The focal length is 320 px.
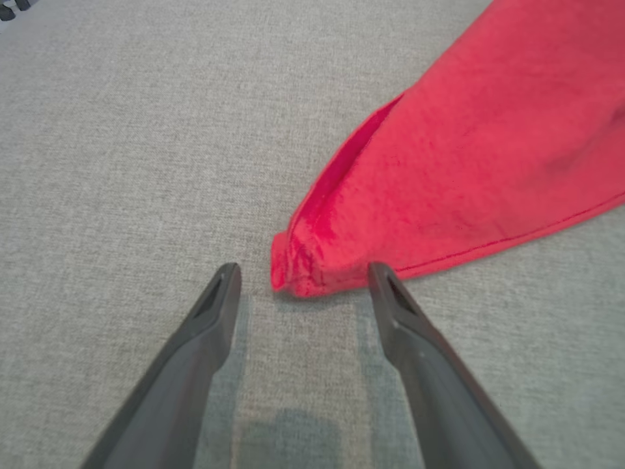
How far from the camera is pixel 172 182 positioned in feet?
0.464

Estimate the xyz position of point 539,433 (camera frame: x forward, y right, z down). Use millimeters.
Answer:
(108, 77, 68)

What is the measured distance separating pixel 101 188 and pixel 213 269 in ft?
0.217

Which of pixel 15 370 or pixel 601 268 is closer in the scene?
pixel 15 370

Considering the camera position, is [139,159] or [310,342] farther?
[139,159]

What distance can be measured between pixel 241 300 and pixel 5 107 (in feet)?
0.591

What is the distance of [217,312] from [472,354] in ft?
0.302

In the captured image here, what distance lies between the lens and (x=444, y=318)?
121 millimetres

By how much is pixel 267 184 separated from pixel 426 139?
6.8cm

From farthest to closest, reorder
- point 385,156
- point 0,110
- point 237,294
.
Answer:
point 0,110, point 385,156, point 237,294

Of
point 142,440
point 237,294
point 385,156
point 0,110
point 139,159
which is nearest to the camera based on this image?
point 142,440

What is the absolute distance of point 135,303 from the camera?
118mm

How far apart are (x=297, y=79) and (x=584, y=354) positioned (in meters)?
0.181

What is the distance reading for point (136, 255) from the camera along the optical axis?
126 mm

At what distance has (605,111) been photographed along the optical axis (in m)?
0.131

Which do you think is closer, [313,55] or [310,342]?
[310,342]

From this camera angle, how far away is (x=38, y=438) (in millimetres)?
100

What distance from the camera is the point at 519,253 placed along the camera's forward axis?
133 millimetres

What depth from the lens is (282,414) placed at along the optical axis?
10.5 cm

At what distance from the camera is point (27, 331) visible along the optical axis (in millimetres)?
113

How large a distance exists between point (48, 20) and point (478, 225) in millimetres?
308

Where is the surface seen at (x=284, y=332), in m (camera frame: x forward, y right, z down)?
(0.116, -0.010, 0.035)

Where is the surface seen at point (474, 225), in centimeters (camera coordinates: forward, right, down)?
(12.1, 6.1, -0.3)
